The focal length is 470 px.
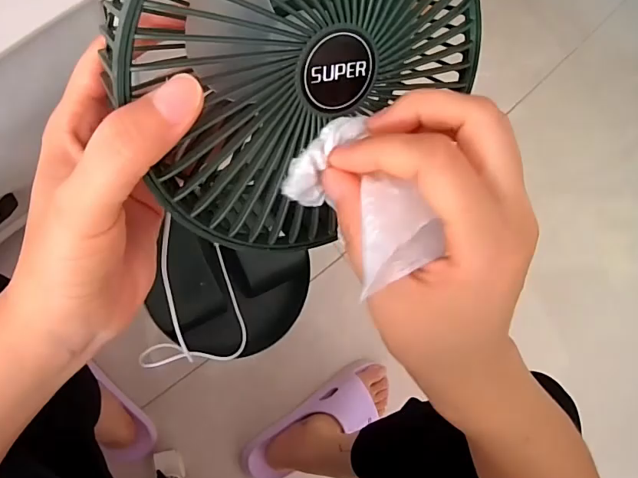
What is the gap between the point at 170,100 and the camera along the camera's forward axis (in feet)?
0.43

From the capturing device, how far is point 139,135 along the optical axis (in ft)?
0.42

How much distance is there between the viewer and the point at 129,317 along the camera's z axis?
7.39 inches

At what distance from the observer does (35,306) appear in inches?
5.93

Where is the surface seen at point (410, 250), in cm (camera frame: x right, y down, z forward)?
(3.4, 0.4, 17.3)

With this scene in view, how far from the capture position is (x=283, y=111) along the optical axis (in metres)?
0.17

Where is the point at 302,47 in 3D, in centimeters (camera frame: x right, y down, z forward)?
(-0.4, -6.8, 15.8)

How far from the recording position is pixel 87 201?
0.442 ft

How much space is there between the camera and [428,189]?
6.18 inches

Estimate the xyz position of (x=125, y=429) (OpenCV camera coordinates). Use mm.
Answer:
(-261, 268, 577)

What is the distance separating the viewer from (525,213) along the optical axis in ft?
0.55

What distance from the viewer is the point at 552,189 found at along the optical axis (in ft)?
6.99
